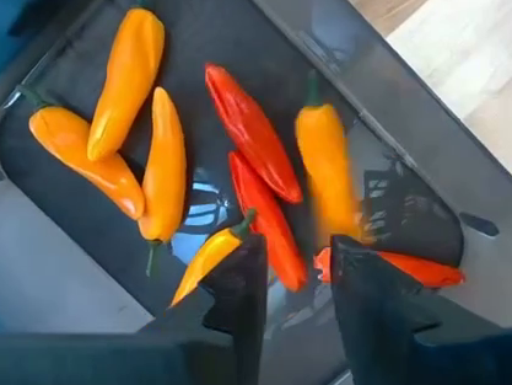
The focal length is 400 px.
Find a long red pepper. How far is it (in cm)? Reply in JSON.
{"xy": [248, 126], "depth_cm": 14.5}
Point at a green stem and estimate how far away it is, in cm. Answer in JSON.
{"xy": [314, 97], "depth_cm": 15.3}
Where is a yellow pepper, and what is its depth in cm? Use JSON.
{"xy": [221, 244], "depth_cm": 15.1}
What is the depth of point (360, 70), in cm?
15.2
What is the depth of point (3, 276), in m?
0.169
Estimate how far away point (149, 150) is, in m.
0.153
